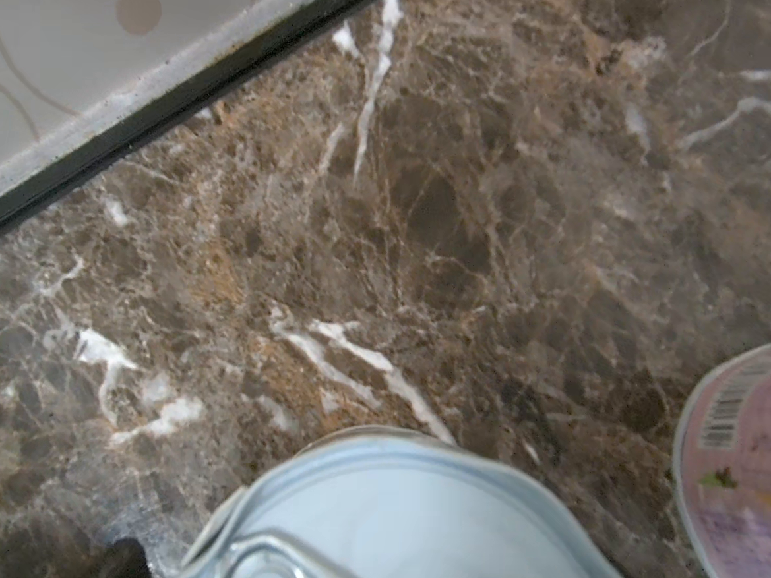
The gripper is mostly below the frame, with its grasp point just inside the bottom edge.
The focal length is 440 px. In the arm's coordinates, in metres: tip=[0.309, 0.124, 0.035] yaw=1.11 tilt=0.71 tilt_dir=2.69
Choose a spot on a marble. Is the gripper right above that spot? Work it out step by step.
Marble: at (477, 194)
Spot straight below the gripper: (347, 542)
Offset right in the picture ≈ 0.041 m
Offset up in the picture ≈ 0.095 m
Picture right, in the arm's axes = (cos(yaw), sin(yaw)) = (cos(1.11), sin(1.11)) = (0.445, 0.896)
Picture up, in the arm's axes = (-sin(yaw), cos(yaw)) = (-0.896, 0.445)
Move = offset right · picture right + offset up · picture up = 0.041 · (0.445, 0.896) + 0.095 · (-0.896, 0.445) = (-0.067, 0.079) m
Goal = tip + move = (0.309, 0.124) + (-0.067, 0.079) = (0.242, 0.203) m
Distance to move = √((-0.067)² + 0.079²) = 0.104 m
Lined up (within 0.02 m)? 0.104 ≥ 0.02, so no
